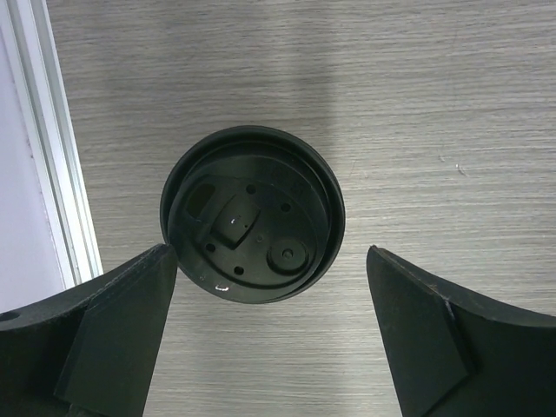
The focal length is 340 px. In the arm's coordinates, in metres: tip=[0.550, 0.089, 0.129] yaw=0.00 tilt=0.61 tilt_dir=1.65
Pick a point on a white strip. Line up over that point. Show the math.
White strip: pixel (23, 17)
Spot straight below the gripper: (271, 248)
Error right in the image ≈ -0.174 m
Error up in the image ≈ 0.121 m
Image right, in the arm's axes = (cos(yaw), sin(yaw)) = (cos(0.00), sin(0.00)) = (1.000, 0.000)
Image up, in the arm's axes = (-sin(yaw), cos(yaw)) = (0.000, 1.000)
Move = error right × image right + error up × image up = -0.174 × (1.000, 0.000) + 0.121 × (0.000, 1.000) = (-0.174, 0.121) m
Goal = tip + move = (0.550, 0.089) + (-0.174, 0.121) = (0.376, 0.210) m
Distance to move = √((-0.174)² + 0.121²) = 0.212 m
Lined up before the move (within 0.02 m)? 0.212 ≥ 0.02, so no
